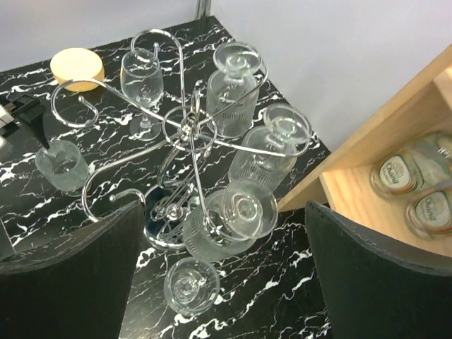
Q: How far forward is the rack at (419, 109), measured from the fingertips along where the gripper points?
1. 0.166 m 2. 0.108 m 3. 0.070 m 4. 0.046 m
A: 1
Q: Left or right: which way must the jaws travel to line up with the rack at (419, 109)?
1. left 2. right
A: 2
